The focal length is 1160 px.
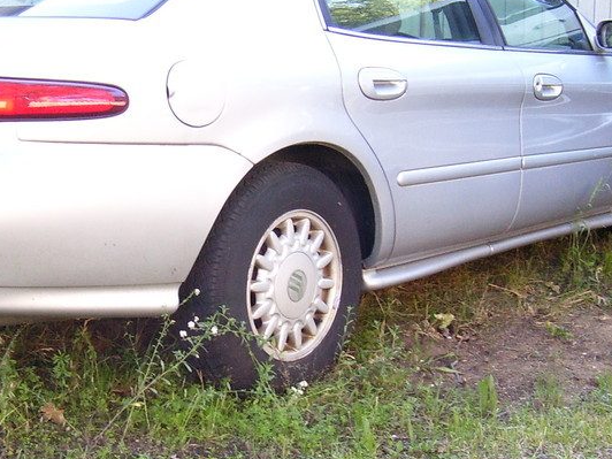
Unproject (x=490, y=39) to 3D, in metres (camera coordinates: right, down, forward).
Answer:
(0.69, -0.71, 4.42)

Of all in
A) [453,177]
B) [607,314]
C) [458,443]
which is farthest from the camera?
[607,314]

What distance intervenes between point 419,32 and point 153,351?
154 centimetres

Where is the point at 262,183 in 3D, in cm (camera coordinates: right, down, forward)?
(-12, -13, 331)

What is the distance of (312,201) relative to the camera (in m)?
3.49

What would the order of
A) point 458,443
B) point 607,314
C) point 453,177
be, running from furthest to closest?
point 607,314
point 453,177
point 458,443

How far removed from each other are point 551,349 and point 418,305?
57cm

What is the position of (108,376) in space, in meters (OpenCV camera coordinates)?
(-0.60, 0.45, 3.49)

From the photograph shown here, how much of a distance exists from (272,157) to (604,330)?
1798 millimetres

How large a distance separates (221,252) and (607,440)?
120 cm

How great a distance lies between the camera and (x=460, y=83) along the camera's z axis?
409 cm

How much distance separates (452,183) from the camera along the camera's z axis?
405 centimetres

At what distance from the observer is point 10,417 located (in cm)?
319

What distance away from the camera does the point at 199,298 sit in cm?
320

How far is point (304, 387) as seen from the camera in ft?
11.2

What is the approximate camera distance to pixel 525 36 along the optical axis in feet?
15.3

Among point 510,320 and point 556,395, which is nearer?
point 556,395

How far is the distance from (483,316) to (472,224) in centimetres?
55

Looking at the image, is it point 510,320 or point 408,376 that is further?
point 510,320

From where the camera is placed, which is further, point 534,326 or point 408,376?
point 534,326

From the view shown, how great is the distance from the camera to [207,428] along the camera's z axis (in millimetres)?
3215

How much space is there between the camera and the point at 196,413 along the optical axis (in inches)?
130

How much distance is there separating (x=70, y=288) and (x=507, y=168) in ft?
6.57
